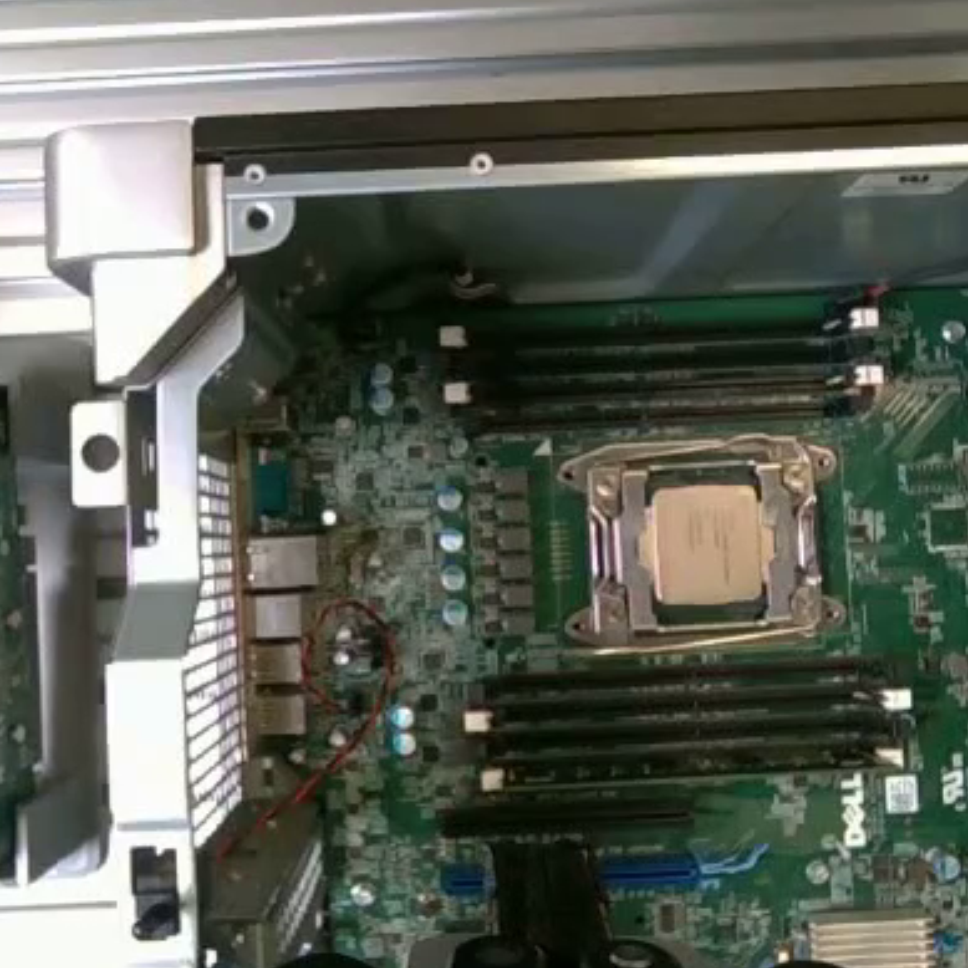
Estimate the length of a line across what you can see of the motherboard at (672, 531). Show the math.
True size ≈ 23.5 cm
Endpoints: (665, 301), (685, 942)
Apparent size = √((685 - 665)² + (942 - 301)²) = 641 px
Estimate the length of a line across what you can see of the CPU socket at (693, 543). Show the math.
True size ≈ 8.3 cm
Endpoints: (588, 550), (816, 536)
Apparent size = √((816 - 588)² + (550 - 536)²) = 228 px
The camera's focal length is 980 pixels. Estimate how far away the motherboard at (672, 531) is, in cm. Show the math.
Depth = focal length · true size / apparent size = 980 · 23.5 / 641 = 35.9 cm
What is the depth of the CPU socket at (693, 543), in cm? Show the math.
Depth = focal length · true size / apparent size = 980 · 8.3 / 228 = 35.7 cm
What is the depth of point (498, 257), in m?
0.298
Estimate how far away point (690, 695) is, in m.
0.355
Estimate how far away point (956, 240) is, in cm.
30.8
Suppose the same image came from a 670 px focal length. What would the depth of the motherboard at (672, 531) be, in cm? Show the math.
Depth = focal length · true size / apparent size = 670 · 23.5 / 641 = 24.6 cm
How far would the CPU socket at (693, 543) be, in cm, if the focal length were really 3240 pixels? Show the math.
Depth = focal length · true size / apparent size = 3240 · 8.3 / 228 = 117.9 cm
